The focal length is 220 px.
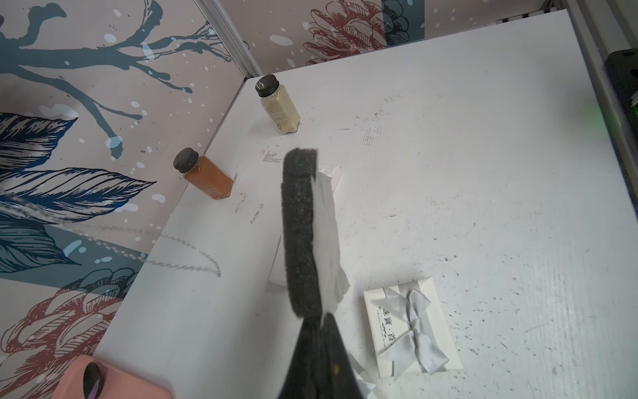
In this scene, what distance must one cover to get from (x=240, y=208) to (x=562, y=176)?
469 millimetres

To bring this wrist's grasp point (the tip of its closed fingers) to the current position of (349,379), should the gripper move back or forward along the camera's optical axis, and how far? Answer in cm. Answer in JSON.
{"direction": "back", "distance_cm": 3.4}

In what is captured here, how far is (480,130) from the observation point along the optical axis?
0.32 meters

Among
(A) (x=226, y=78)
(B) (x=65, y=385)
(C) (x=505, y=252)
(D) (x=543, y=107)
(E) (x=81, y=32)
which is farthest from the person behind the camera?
(A) (x=226, y=78)

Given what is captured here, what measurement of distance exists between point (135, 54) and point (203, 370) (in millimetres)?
577

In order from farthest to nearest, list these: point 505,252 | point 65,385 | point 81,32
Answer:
point 81,32 > point 65,385 > point 505,252

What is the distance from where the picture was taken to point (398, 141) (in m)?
0.37

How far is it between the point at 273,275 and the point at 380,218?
17.6 centimetres

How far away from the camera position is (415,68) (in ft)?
1.42

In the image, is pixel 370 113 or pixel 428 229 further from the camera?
pixel 370 113

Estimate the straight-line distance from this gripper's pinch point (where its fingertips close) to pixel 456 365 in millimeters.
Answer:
177

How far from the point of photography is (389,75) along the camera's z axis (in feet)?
1.49

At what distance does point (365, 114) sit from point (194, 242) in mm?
402

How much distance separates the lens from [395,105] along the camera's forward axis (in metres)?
0.41

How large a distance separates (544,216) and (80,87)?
0.73 meters

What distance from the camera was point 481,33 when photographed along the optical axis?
0.41 meters

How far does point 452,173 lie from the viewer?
0.31 meters

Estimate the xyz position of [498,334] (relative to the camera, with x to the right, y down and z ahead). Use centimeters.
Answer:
(17.5, 12.7, 21.7)

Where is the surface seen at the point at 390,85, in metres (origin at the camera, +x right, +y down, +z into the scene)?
(0.143, -0.200, 0.438)

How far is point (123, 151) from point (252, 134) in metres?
0.26

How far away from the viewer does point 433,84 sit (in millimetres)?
398

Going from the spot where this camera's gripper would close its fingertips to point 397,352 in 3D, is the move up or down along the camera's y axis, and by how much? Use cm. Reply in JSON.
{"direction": "down", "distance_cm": 8.6}

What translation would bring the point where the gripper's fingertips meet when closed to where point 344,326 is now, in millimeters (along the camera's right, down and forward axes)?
(32, 97, 175)

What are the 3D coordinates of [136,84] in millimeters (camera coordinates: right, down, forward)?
(-385, -221, 476)

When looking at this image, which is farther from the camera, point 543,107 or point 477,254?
point 543,107

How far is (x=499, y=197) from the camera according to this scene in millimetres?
273
